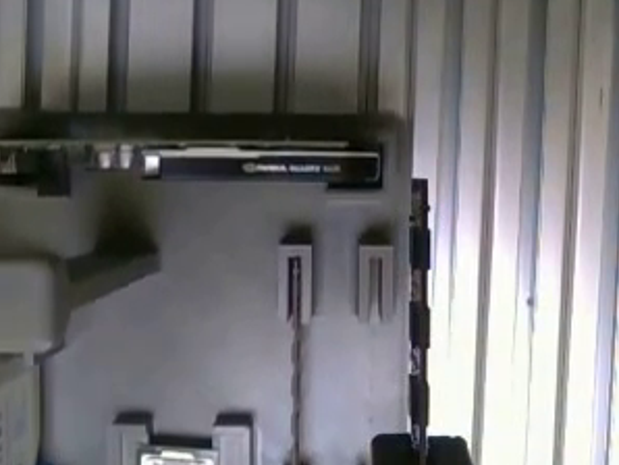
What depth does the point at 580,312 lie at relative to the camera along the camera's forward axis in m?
0.386

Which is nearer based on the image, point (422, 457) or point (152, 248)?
point (422, 457)

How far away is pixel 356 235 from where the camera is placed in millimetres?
381

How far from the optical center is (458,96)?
1.247 feet

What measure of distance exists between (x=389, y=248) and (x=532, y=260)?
76 mm

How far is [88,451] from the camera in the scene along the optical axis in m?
0.394

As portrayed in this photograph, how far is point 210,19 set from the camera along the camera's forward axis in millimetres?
383

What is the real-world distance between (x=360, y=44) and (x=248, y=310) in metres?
0.134

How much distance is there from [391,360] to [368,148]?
0.117 metres

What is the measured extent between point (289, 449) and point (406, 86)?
0.179 m

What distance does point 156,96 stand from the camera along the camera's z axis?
1.272 feet

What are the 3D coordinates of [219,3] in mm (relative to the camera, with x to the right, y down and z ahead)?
(-42, -107, 383)

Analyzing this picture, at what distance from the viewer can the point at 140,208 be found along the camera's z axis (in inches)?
15.11

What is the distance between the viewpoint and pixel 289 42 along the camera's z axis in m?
0.382

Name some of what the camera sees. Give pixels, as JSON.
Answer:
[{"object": "ram", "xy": [418, 304]}]

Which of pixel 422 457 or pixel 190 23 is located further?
pixel 190 23

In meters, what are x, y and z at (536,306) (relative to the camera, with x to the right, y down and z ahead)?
(0.109, 0.035, 0.387)
